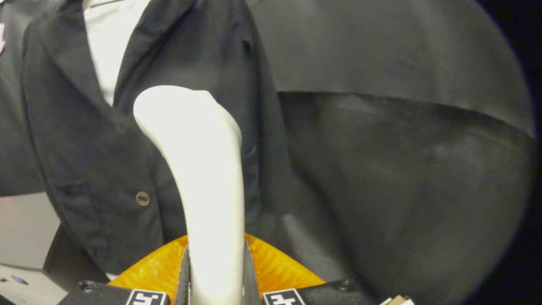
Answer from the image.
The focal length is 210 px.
The white mannequin torso at (115, 21) from the black jacket at (108, 128), distance? A rough figure will do.
approximately 20 centimeters
The spot at (264, 129) from the spot at (127, 256), distance? A rough figure will do.
approximately 38 centimeters
The spot at (219, 62) from the white garment steamer at (202, 174), distance? A rough figure will do.
approximately 24 centimeters
The spot at (228, 47) from the spot at (127, 52), distance? A rough figure will do.
approximately 15 centimeters
The spot at (295, 276) from the spot at (67, 228), distance? A rough figure will do.
approximately 41 centimeters
How far away does the white mannequin torso at (115, 21) sit from the point where this was shot? A rough figure will do.
approximately 20 centimeters
